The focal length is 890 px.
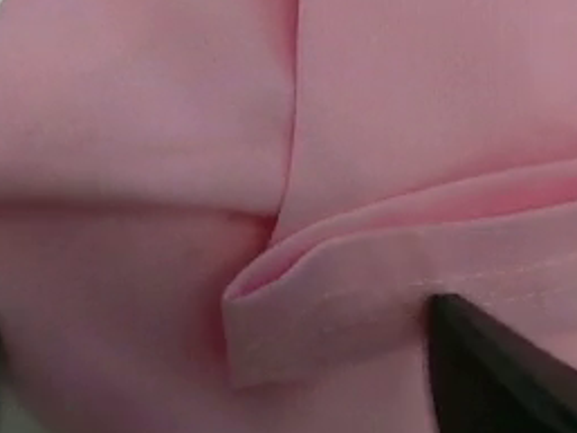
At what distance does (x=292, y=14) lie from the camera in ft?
0.464

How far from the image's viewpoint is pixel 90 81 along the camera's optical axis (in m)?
0.132

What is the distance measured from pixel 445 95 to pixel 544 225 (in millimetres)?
27

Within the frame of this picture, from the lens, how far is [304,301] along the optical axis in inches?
5.55

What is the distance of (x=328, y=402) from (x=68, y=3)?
7.8 centimetres

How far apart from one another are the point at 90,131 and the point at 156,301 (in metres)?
0.029

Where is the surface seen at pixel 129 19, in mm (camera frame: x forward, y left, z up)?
(136, 25, 31)

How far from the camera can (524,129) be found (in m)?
0.148

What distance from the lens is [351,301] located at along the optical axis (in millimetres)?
144

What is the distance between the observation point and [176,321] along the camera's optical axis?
0.142 meters

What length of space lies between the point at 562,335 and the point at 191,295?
6.6cm

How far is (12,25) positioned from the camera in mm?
133

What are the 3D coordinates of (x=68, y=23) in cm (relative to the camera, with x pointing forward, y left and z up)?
(13.4, 3.4, 3.0)

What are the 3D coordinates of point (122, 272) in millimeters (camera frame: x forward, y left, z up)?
(138, 26, -9)

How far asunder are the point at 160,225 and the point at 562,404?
2.66 inches

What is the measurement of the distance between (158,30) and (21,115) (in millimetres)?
25

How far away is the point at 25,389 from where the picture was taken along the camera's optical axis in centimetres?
14.4

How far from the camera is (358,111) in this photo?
0.142 m
